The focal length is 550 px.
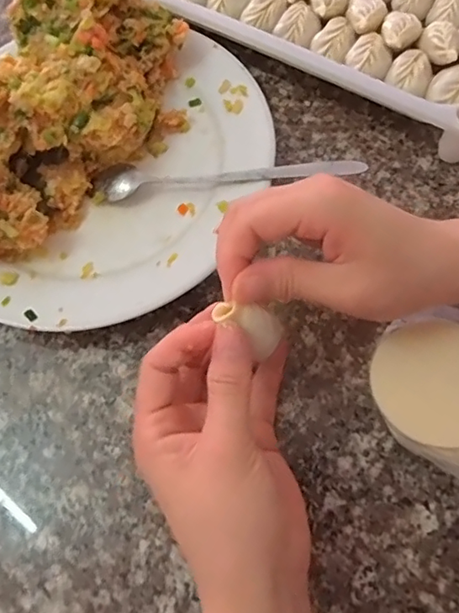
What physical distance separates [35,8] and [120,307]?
205 mm

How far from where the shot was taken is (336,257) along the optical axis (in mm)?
251

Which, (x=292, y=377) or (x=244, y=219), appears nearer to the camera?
(x=244, y=219)

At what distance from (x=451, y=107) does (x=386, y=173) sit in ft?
0.197

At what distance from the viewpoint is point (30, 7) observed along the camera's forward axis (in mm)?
338

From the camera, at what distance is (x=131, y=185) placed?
36.0cm

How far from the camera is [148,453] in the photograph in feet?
0.863

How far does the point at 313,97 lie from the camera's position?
39.9 centimetres

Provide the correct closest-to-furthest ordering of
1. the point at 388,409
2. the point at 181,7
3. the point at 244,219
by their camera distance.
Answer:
the point at 244,219, the point at 388,409, the point at 181,7

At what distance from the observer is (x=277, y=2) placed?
14.86 inches

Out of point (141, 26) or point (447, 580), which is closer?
point (447, 580)

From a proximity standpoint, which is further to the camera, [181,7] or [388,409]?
[181,7]

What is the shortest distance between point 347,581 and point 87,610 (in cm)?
13.2

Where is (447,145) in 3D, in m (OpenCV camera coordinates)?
(0.146, -0.108, 0.353)

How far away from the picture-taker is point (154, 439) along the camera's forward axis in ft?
0.865

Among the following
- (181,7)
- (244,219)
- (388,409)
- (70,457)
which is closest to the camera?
(244,219)

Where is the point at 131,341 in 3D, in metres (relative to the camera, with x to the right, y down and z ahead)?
(-0.060, 0.020, 0.346)

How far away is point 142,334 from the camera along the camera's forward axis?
34.8 centimetres

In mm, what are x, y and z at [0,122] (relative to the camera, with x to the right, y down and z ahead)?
(-139, -112, 321)

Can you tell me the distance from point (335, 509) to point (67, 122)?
0.893 feet

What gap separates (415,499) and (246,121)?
253mm

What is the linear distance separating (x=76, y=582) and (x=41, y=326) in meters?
0.134

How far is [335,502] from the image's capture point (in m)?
0.310
